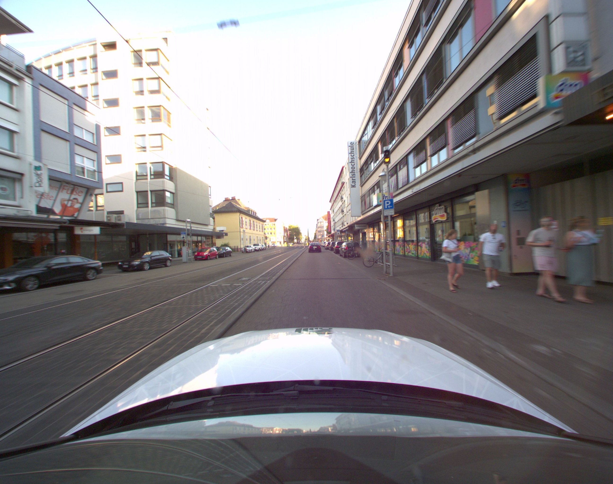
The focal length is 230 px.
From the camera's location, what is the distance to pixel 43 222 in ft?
41.6

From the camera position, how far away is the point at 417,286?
7.31 metres

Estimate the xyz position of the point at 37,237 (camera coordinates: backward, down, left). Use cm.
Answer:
(-1558, -23, 1855)

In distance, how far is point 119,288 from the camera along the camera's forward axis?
893cm

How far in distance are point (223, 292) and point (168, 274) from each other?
9257mm

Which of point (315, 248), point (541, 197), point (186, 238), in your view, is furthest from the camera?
point (315, 248)

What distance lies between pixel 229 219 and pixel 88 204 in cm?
3285

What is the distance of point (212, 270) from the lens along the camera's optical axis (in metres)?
14.0

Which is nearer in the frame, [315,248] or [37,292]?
[37,292]

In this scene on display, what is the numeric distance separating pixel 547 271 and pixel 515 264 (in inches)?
124

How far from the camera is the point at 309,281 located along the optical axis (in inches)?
357

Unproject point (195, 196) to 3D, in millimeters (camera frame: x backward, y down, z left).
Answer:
(-32405, -6204, 16226)

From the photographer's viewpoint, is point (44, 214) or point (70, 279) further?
point (44, 214)

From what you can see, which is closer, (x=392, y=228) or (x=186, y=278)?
(x=186, y=278)

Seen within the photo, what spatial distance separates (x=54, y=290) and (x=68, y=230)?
397 inches

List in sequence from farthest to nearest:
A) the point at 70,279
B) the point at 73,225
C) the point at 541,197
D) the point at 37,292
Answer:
the point at 73,225 > the point at 70,279 > the point at 37,292 > the point at 541,197

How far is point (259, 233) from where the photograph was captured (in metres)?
68.9

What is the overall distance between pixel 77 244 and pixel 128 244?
5.80 metres

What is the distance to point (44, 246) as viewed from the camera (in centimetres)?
1598

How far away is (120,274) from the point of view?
15820 millimetres

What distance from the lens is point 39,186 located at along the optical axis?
44.2 feet

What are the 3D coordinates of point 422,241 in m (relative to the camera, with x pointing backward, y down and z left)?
(-14.60, 0.06, -7.08)

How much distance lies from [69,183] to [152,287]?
1431 cm
